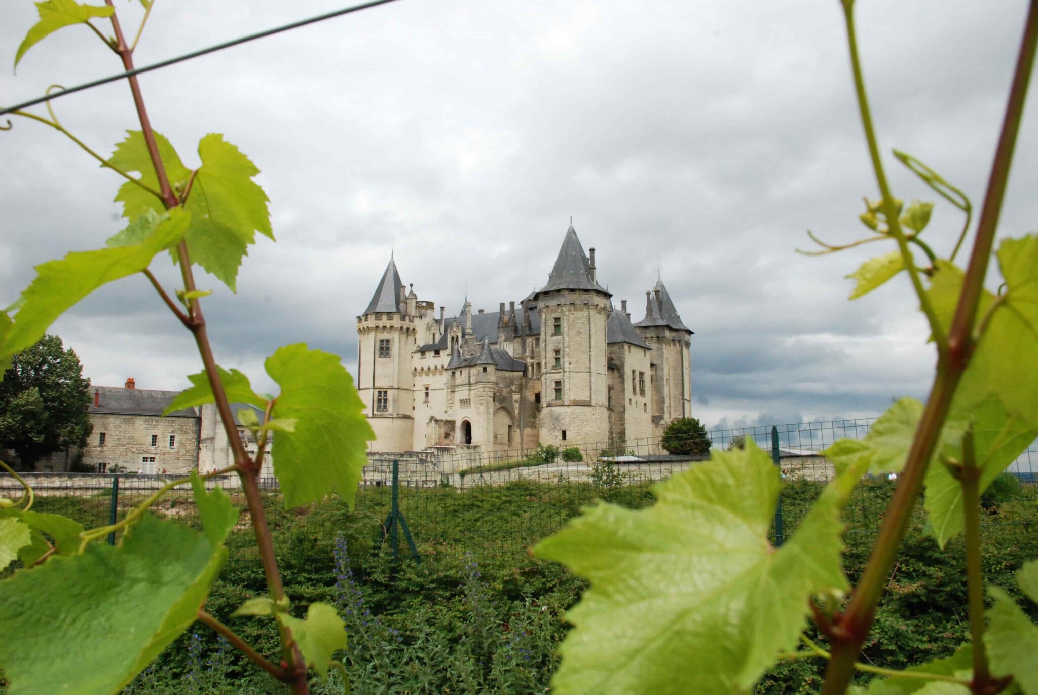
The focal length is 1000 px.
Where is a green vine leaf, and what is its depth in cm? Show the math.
Location: (695, 582)
Edges: (561, 653), (860, 474)
Size in the image = √((860 - 561)² + (653 - 474)²) = 348 px
Physical size ≈ 14.2 cm
Depth = focal length × physical size / size in the image = 1000 × 14.2 / 348 = 40.8 cm
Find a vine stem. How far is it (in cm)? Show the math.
Location: (974, 562)
Edges: (967, 431), (980, 691)
Size in the image = √((980 - 967)² + (691 - 431)²) = 260 px
Physical size ≈ 10.7 cm
Depth = focal length × physical size / size in the image = 1000 × 10.7 / 260 = 41.2 cm
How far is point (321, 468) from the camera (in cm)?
43.6
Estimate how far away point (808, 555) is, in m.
0.408
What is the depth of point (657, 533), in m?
0.410
